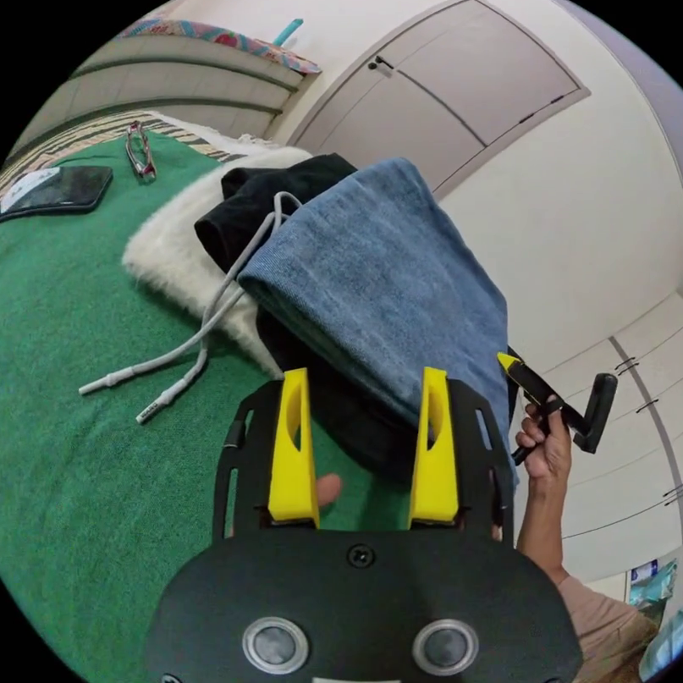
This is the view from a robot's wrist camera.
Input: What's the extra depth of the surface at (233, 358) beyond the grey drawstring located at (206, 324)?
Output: 0.030m
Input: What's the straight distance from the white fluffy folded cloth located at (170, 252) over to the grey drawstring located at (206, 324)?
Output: 0.079m
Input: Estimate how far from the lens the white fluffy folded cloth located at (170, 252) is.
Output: 0.180m
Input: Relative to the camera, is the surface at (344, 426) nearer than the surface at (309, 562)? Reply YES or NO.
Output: NO
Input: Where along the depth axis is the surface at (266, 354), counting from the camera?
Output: 0.212m
